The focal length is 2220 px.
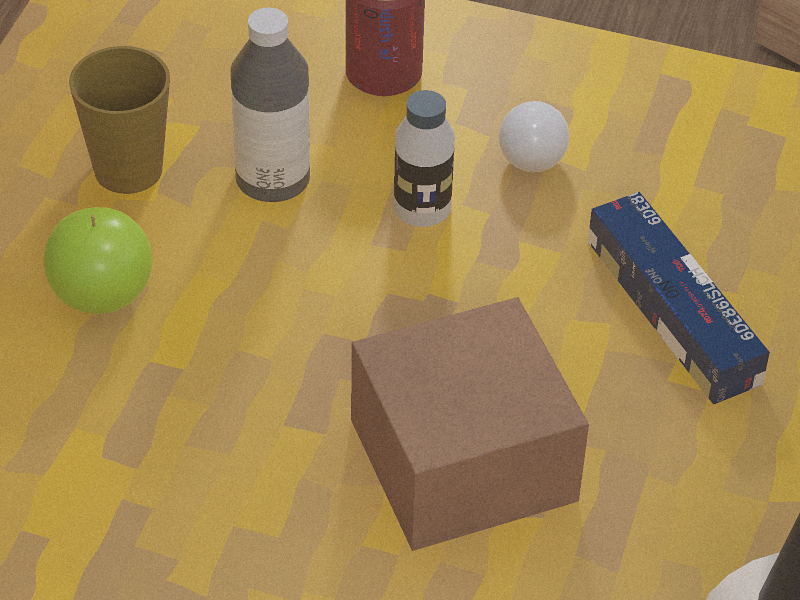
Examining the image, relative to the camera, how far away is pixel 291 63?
1.680 meters

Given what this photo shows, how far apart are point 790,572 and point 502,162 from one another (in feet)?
2.078

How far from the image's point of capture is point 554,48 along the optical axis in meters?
1.895

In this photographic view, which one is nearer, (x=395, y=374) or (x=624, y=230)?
(x=395, y=374)

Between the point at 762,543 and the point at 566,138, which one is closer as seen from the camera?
the point at 762,543

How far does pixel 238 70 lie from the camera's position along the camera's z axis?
1687mm

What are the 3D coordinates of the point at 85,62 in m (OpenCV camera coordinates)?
(-0.245, -0.185, 1.729)

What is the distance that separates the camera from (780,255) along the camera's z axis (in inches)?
68.36

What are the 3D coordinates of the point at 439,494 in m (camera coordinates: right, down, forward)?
(0.027, 0.132, 1.500)

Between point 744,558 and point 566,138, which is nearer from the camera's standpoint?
point 744,558

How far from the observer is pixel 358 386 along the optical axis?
1565mm

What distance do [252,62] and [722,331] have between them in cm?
40.5

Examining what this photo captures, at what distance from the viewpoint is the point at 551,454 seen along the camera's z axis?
151.5 cm

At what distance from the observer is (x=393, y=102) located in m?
1.846

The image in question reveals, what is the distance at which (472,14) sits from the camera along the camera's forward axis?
1.923 meters

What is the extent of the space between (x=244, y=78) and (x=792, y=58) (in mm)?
1293

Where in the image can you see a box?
[678, 298]

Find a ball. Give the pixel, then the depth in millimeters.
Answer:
(534,136), 1752 millimeters

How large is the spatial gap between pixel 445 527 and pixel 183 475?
7.65 inches
